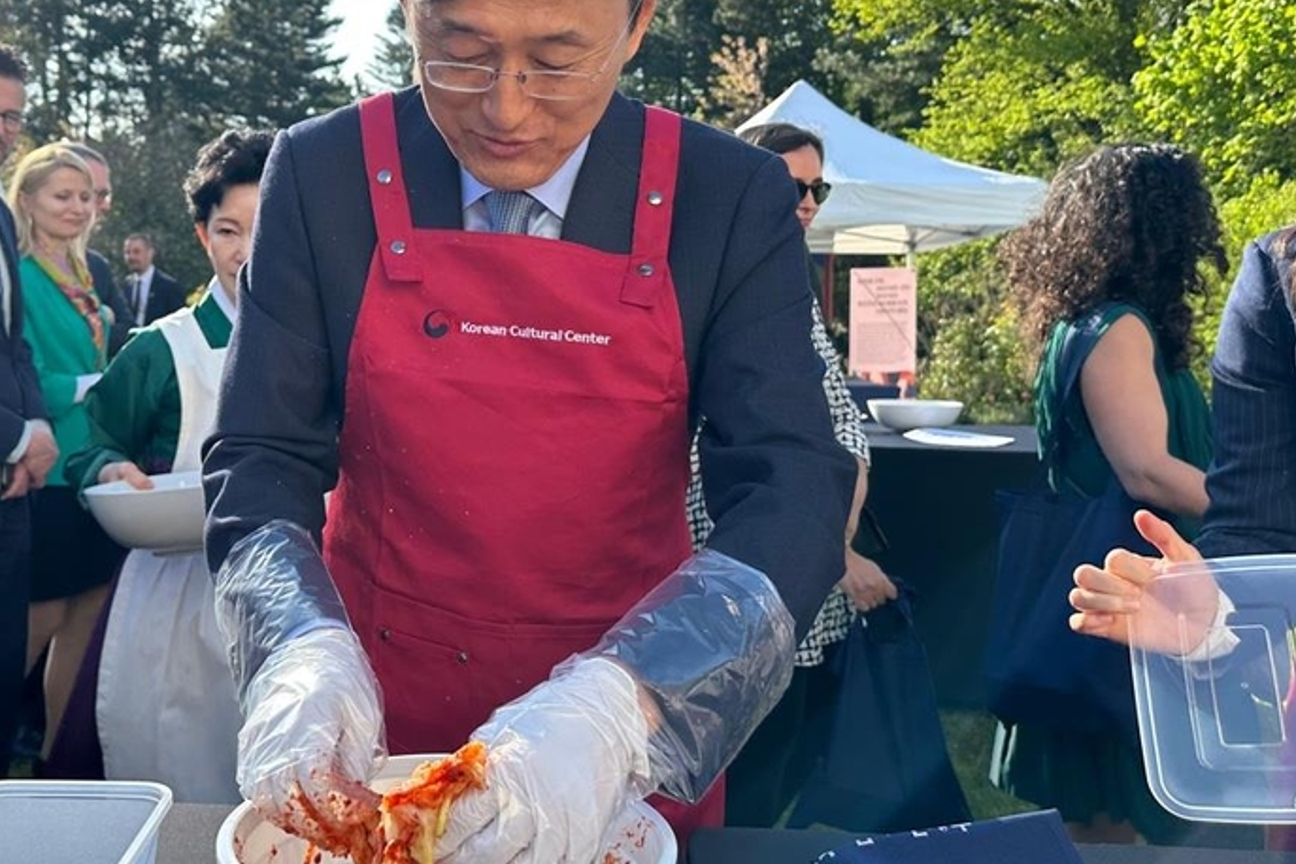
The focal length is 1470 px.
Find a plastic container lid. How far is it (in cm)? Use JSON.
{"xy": [1251, 691], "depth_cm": 109.6}
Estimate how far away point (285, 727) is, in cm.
95.4
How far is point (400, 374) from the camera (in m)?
1.237
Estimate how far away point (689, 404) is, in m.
1.272
